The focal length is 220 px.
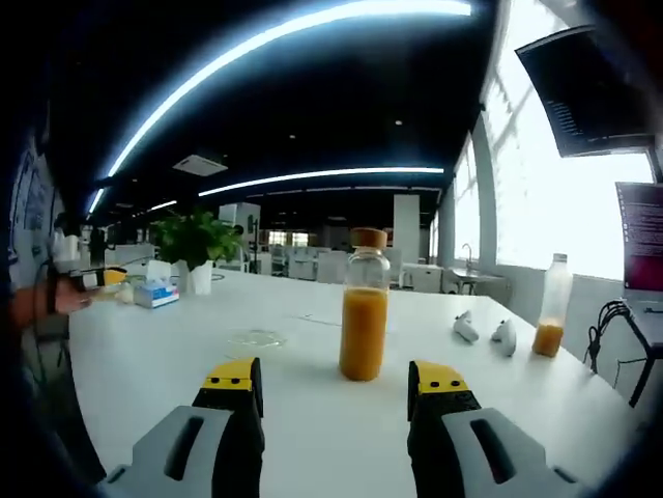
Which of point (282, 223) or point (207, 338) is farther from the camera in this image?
point (282, 223)

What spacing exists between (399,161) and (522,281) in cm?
323.2

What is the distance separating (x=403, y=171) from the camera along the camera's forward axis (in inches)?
164.14

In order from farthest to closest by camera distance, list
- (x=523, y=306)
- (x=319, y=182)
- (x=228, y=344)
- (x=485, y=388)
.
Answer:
(x=319, y=182) → (x=523, y=306) → (x=228, y=344) → (x=485, y=388)

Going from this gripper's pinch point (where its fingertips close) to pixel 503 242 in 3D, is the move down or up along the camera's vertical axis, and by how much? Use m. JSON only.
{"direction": "up", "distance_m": 0.179}

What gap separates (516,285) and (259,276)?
5.972 feet

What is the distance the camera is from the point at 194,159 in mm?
2972

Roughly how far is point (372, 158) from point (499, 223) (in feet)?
8.885

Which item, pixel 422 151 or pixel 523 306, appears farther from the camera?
pixel 422 151

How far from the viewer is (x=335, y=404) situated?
233mm

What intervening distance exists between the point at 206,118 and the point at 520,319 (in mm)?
3762

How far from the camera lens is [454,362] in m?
0.333

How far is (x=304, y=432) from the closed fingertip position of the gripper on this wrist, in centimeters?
14.8

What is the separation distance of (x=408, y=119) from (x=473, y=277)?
226.1 cm

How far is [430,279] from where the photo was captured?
2.791 m

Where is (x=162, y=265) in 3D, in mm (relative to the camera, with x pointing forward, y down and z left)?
(530, 27, 574)

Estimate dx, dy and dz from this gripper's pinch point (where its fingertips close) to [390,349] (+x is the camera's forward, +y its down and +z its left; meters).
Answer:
(0.281, 0.131, -0.087)

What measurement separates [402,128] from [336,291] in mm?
2738

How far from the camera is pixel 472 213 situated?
265.1 centimetres

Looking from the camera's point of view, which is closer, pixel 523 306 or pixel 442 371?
pixel 442 371

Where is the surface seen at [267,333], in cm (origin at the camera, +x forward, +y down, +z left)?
(45.1, 17.2, 16.5)

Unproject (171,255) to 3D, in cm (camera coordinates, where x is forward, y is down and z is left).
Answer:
(60.5, -0.3, 59.9)

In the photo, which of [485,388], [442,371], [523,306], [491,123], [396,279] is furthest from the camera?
[396,279]

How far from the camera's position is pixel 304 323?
0.545 meters

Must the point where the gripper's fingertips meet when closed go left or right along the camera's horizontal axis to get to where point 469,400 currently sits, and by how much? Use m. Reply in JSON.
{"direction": "right", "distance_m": 0.038}

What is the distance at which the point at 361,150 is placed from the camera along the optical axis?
3445 millimetres

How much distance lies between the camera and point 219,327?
0.439m
